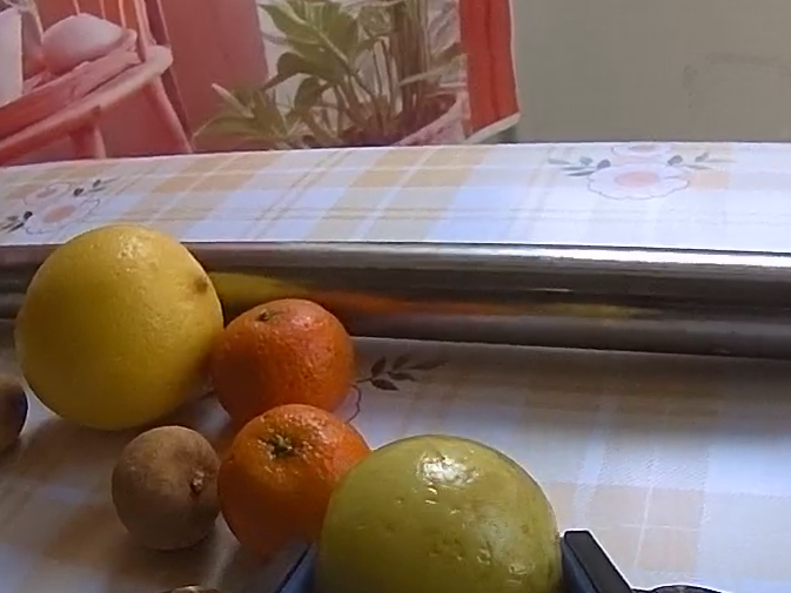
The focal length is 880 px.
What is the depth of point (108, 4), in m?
0.766
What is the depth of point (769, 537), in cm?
17.6
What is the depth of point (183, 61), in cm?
85.3
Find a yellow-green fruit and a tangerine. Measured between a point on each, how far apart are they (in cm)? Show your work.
Yellow-green fruit: at (436, 552), depth ≈ 11.9 cm
Tangerine: at (280, 472), depth ≈ 18.0 cm
Difference in the image plane ≈ 3.3 cm
Depth difference = 18.0 − 11.9 = 6.1 cm
Distance = √(difference in the image plane² + depth difference²) = √(3.3² + 6.1²) = 6.9 cm
